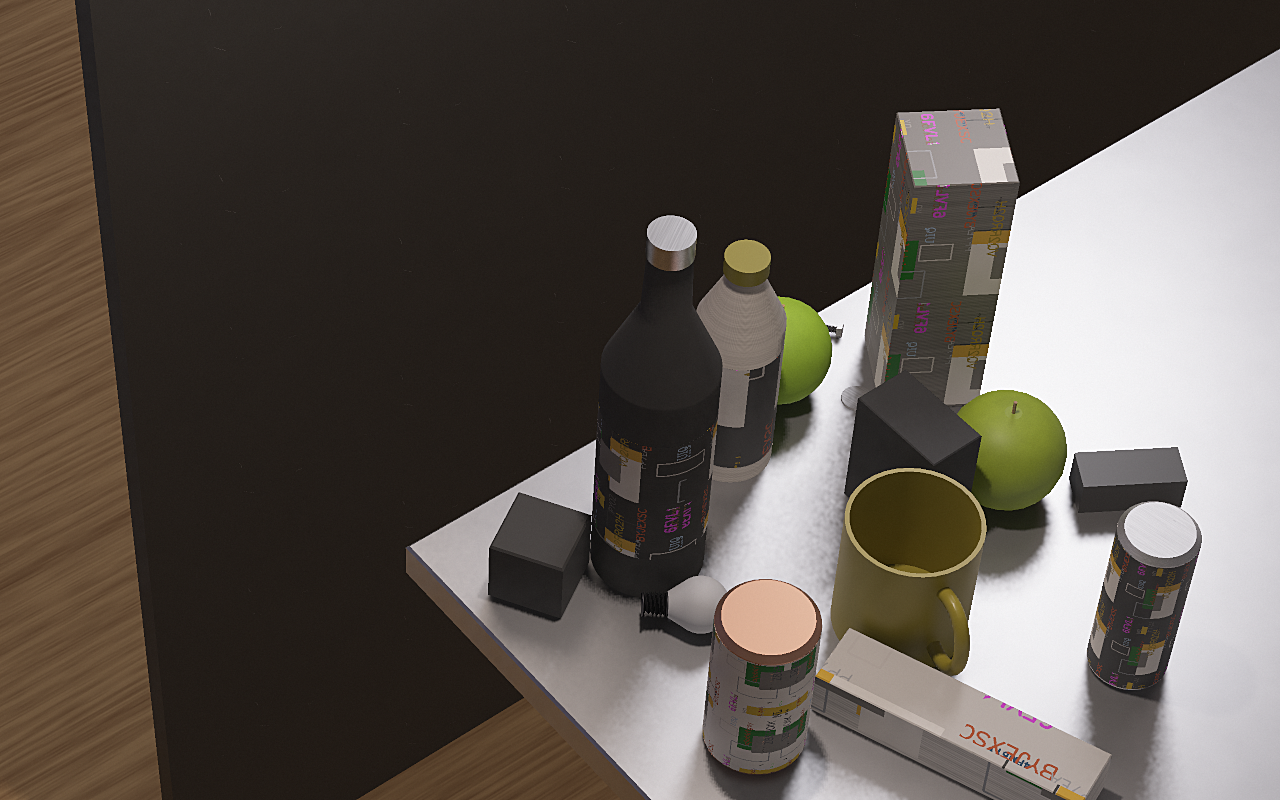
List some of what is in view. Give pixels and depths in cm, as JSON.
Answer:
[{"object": "mug", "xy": [910, 540], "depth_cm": 211.7}, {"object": "can", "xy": [761, 676], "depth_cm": 194.1}]

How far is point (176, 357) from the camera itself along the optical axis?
2409mm

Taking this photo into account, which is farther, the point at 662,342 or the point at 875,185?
the point at 875,185

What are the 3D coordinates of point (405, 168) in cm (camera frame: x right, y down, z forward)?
(-17.9, -17.6, 244.8)

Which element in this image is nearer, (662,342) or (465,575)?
(662,342)

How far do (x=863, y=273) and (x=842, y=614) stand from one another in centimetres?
96.6

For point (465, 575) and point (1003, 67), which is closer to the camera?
point (465, 575)

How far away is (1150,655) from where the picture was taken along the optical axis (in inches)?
80.68

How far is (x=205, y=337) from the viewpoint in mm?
2417

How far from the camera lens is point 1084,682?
2.082 metres

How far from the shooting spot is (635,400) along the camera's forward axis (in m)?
1.975

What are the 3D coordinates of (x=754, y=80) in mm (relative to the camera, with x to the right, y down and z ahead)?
(96, -267, 2684)

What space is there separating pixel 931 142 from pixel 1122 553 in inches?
11.98

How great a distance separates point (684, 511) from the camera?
2.055 metres

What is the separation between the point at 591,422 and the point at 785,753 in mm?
880

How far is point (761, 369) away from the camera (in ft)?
6.901

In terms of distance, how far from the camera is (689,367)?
6.454 ft

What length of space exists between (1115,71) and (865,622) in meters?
1.163
